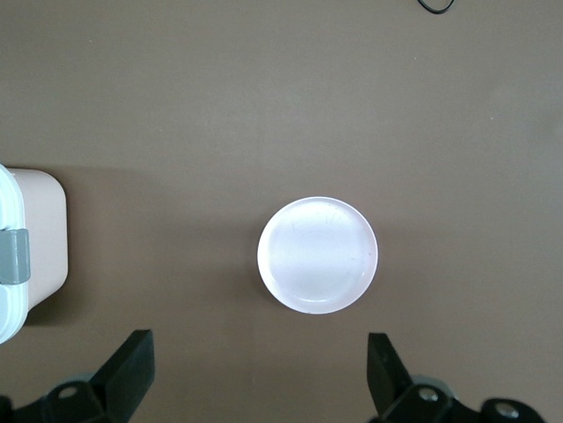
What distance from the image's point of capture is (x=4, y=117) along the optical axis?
22.12 inches

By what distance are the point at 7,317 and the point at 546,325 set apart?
785mm

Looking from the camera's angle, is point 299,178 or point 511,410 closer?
point 511,410

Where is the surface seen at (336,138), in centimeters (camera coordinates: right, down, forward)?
(8.5, -11.2, 56.0)

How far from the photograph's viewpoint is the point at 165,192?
573 millimetres

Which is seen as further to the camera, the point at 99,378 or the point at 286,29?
the point at 286,29

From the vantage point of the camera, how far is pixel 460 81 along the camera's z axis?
1.796 ft

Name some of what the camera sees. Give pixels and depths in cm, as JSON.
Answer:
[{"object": "table", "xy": [258, 349], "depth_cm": 60.1}]

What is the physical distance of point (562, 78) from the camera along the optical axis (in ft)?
1.787

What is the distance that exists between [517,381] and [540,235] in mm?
249

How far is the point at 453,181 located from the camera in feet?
1.854

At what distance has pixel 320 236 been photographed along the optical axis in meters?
0.573

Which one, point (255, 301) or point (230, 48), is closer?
point (230, 48)

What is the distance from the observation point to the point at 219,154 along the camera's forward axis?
1.852ft

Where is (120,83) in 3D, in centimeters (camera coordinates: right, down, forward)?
(-24.5, -19.5, 55.4)

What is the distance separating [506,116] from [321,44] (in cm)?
30.7

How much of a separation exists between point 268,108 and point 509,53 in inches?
14.84

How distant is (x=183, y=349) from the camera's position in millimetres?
603
